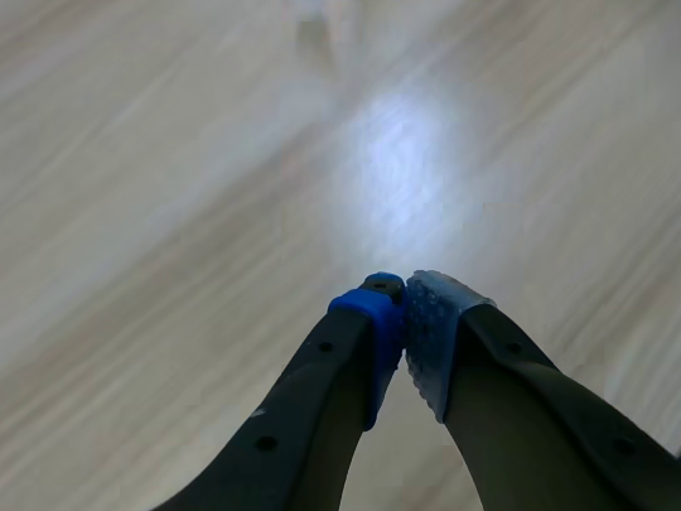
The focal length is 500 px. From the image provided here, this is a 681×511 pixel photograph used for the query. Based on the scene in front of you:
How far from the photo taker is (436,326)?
0.103 meters

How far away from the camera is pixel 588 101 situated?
0.221m

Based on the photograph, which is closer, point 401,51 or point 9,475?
point 9,475

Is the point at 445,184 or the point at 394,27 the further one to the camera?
the point at 394,27

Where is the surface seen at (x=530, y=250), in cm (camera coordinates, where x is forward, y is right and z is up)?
(19.7, 7.7, 0.2)

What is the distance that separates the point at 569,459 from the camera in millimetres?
64

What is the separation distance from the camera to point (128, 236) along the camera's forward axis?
9.14 inches

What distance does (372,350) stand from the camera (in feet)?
0.334

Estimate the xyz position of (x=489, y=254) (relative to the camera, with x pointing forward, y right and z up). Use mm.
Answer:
(199, 61, 0)

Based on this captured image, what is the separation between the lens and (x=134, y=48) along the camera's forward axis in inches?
11.22

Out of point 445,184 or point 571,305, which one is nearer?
point 571,305

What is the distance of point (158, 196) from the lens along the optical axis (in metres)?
0.239

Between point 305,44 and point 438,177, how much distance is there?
108mm

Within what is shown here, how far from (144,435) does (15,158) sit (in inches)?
6.60

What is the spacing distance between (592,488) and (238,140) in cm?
21.9

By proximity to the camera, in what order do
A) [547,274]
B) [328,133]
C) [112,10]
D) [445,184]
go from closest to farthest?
1. [547,274]
2. [445,184]
3. [328,133]
4. [112,10]

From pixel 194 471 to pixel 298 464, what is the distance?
14.1 centimetres

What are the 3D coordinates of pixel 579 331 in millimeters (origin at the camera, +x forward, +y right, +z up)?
(180, 90, -28)

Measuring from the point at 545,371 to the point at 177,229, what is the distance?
0.188m

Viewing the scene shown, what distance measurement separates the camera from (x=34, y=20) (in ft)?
1.014

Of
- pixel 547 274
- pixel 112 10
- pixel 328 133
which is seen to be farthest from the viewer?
pixel 112 10

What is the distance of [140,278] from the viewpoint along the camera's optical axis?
222 mm

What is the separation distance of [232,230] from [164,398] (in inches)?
2.99
